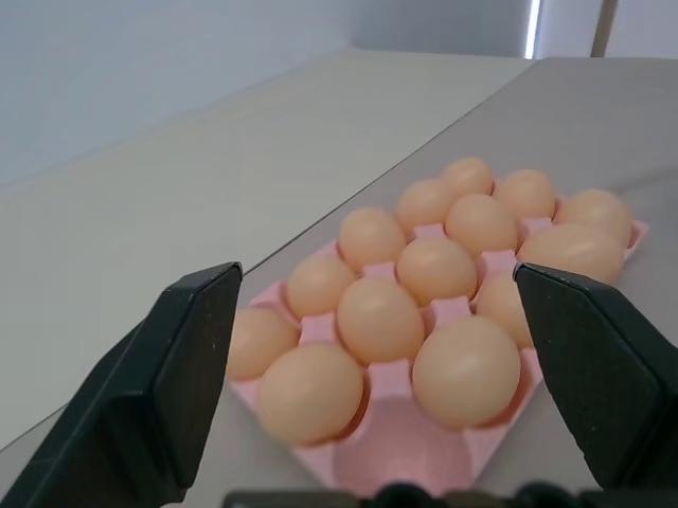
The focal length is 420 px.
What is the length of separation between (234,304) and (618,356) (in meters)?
0.077

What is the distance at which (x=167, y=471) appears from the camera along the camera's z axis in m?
0.067

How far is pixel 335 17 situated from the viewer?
2.663 ft

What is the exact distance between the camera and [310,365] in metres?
0.169

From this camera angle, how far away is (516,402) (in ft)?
0.538

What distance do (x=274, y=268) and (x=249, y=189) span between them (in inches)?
5.36

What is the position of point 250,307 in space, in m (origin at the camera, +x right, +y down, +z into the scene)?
(-0.047, 0.028, 0.221)

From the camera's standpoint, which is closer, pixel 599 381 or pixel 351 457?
pixel 599 381

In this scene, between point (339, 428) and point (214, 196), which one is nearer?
point (339, 428)

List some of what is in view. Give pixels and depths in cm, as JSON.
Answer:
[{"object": "pink moulded egg carton", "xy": [397, 461], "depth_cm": 16.5}]

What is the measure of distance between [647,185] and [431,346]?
0.842ft

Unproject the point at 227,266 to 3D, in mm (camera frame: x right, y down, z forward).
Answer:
(-25, 2, 95)

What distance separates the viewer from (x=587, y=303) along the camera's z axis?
0.075 m

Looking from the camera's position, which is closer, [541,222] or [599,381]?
[599,381]

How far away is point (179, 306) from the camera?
73mm

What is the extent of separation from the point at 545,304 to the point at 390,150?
0.359m

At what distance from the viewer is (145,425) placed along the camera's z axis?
61 millimetres

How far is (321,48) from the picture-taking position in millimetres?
811
